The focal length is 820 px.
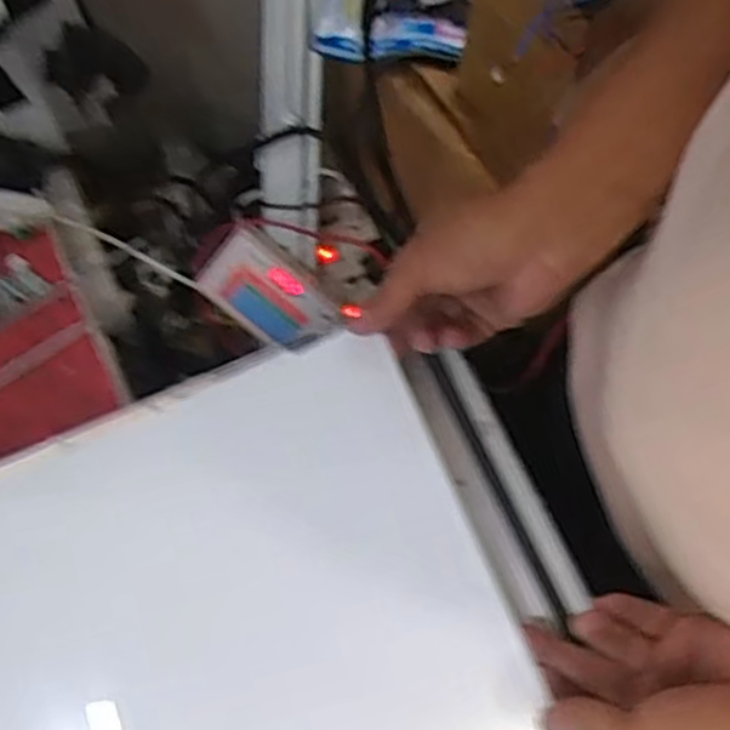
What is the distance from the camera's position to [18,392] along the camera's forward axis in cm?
53.6

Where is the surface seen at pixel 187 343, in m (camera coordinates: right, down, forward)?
(-0.144, -0.016, 0.688)

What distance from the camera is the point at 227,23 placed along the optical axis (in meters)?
0.78

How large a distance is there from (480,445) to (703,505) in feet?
0.56

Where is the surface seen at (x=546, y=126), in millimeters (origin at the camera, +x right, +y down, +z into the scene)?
(110, -142, 496)

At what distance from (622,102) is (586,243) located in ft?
0.22

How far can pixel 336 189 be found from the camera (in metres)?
0.67

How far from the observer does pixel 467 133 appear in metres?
0.55

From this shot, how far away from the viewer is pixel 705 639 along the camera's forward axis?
1.204 ft

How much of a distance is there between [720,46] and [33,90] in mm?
395

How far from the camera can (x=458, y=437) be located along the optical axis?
47.7 centimetres

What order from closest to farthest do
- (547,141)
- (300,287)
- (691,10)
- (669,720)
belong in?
(669,720) → (691,10) → (547,141) → (300,287)

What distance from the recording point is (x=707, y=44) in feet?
1.21

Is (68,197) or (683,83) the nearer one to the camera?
(683,83)

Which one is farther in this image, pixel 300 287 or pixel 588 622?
pixel 300 287

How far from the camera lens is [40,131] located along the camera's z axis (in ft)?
1.84

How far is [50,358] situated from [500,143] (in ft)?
1.05

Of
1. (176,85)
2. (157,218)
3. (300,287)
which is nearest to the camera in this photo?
(300,287)

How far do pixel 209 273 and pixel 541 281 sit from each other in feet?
1.01

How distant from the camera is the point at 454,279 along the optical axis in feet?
1.39

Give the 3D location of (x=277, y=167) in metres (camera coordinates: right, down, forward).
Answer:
(-0.067, -0.152, 0.655)

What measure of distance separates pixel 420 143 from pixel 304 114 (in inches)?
4.00
